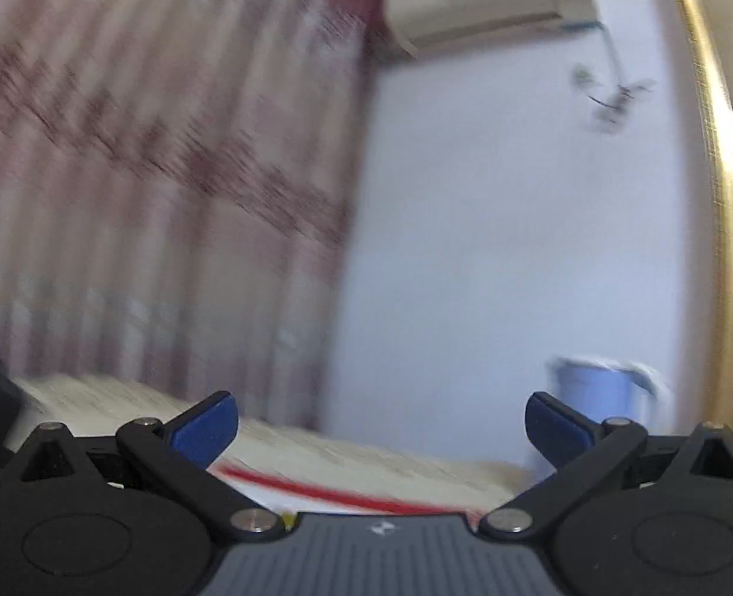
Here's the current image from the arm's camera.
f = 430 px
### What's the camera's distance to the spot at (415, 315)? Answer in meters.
About 1.432 meters.

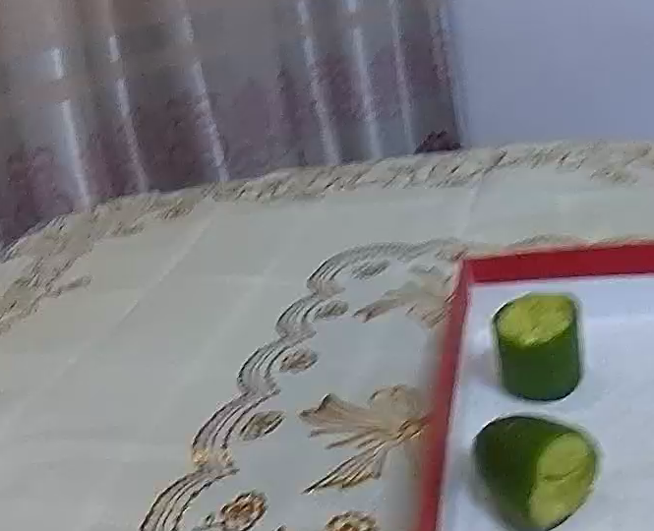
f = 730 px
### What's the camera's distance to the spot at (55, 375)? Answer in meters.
About 0.396 meters.

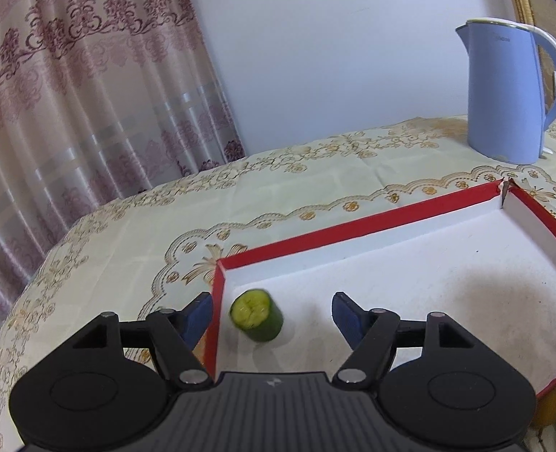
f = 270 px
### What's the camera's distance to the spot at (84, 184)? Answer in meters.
About 0.661 meters.

